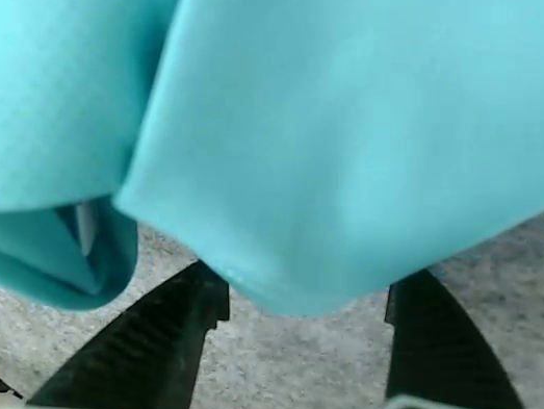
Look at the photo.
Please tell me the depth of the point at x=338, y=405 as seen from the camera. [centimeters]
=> 16
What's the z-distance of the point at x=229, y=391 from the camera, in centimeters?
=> 18
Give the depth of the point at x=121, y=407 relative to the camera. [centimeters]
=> 8
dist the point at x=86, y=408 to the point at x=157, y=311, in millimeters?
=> 26
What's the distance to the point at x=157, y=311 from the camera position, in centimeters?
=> 10
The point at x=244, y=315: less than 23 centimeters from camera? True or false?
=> True
